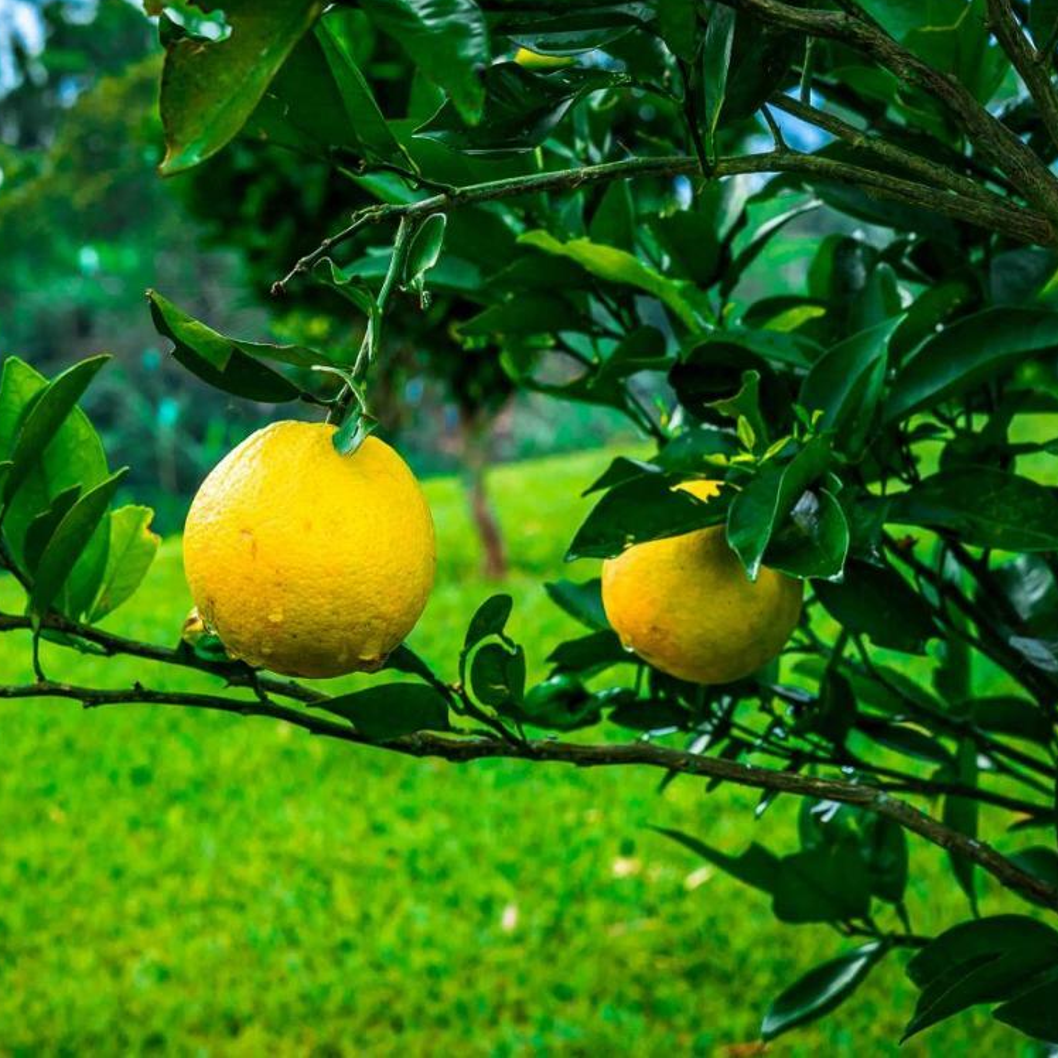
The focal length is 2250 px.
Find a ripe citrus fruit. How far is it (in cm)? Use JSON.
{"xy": [309, 552], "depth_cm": 74.9}
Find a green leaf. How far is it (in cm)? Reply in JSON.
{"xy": [256, 26], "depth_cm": 61.6}
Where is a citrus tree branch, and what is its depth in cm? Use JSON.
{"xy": [474, 750], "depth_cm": 86.8}
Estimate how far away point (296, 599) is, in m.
0.756
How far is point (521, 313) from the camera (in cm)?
105.4
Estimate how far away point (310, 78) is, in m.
0.730
